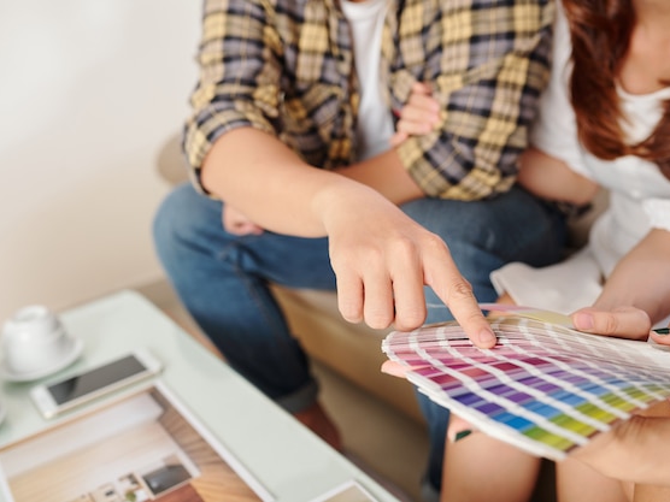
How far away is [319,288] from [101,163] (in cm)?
103

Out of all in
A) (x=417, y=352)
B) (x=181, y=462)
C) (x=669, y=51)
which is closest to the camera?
(x=417, y=352)

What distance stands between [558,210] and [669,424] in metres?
0.65

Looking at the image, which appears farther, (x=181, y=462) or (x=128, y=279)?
(x=128, y=279)

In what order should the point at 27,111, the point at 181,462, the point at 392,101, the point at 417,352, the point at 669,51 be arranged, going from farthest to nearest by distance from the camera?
the point at 27,111 > the point at 392,101 > the point at 669,51 > the point at 181,462 > the point at 417,352

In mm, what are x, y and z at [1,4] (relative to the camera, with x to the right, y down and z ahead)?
(-827, -613, 1793)

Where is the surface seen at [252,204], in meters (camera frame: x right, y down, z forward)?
(-0.11, -0.06, 0.93)

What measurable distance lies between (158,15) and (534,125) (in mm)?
1284

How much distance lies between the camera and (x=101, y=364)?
1043mm

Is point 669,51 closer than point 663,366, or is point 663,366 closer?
point 663,366

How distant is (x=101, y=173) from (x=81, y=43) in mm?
351

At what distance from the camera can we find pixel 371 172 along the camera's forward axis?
44.2 inches

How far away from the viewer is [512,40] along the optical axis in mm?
1030

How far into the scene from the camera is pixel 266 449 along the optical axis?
0.79m

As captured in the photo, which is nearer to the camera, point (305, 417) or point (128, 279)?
point (305, 417)

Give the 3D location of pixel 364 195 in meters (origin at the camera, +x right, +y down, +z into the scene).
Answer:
(0.03, -0.05, 0.70)

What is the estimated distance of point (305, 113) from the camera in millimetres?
1194

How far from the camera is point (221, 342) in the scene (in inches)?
52.5

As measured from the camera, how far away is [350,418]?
142cm

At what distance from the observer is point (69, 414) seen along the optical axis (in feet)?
3.04

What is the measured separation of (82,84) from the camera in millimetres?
1952

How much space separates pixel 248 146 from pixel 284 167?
121 mm

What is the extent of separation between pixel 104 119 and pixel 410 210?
1238mm
